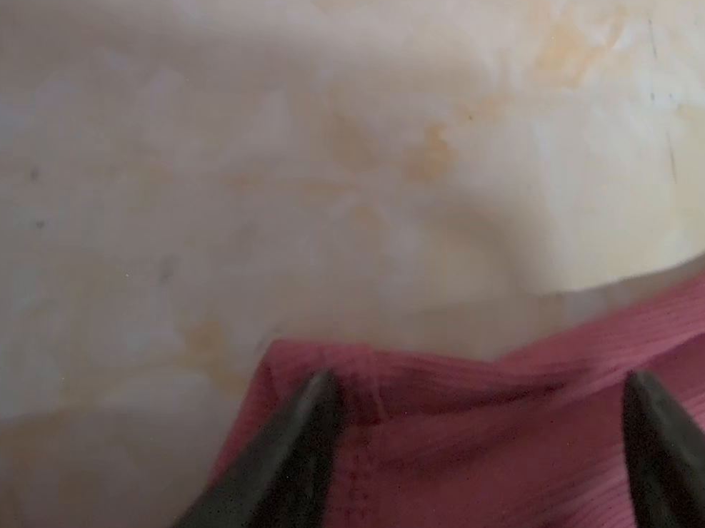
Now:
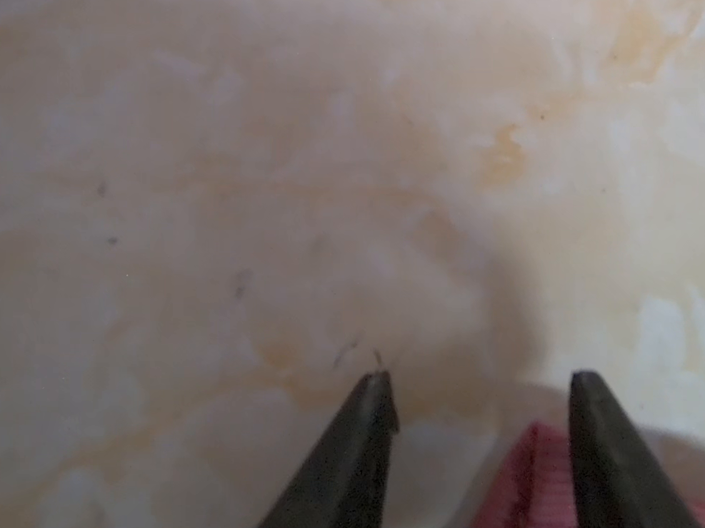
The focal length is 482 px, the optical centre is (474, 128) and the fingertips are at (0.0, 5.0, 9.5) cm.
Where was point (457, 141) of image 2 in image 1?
[388, 138]
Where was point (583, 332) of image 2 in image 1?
[505, 318]
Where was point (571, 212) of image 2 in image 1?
[497, 206]
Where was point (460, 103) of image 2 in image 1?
[392, 104]
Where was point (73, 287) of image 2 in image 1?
out of view
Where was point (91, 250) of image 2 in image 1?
[18, 232]
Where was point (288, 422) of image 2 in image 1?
[205, 404]
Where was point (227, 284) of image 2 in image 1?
[153, 269]
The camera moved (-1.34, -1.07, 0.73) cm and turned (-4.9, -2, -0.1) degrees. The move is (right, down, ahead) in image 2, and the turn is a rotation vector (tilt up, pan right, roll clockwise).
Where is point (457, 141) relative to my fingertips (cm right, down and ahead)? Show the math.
In image 1: (388, 138)
Lens distortion: small
Without the rotation = (388, 138) rotated by (4.9, 2, 0.1) degrees = (405, 97)
Disparity in x = 405 - 457 = -52 px
Pixels from centre = 405 - 474 = -69 px
Depth = (focal length * move right - pixels from centre * move ahead) / disparity = (482 * (-1.34) - (-69) * 0.73) / (-52) = (-645.88 - (-50.37)) / (-52) = -595.51 / (-52) = 11.5 cm
Right of the camera = (x - centre x) * depth / focal length = (457 - 474) * 11.5 / 482 = -0.4 cm
Down from the camera = (y - centre y) * depth / focal length = (141 - 128) * 11.5 / 482 = 0.3 cm
From the fingertips = (right, down, depth) - fingertips = (-0.4, 0.3, 11.5) - (0.0, 5.0, 9.5) = (-0.4, -4.7, 2.0) cm
Between the fingers? no
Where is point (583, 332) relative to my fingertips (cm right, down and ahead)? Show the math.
In image 1: (505, 318)
Lens distortion: small
Without the rotation = (505, 318) rotated by (4.9, 2, 0.1) degrees = (521, 272)
Disparity in x = 521 - 583 = -62 px
Pixels from centre = 521 - 474 = 47 px
Depth = (focal length * move right - pixels from centre * move ahead) / disparity = (482 * (-1.34) - 47 * 0.73) / (-62) = (-645.88 - 34.31) / (-62) = -680.19 / (-62) = 11.0 cm
Right of the camera: about 2.5 cm
Down from the camera: about 4.4 cm
From the fingertips = (right, down, depth) - fingertips = (2.5, 4.4, 11.0) - (0.0, 5.0, 9.5) = (2.5, -0.6, 1.5) cm
Between the fingers? no
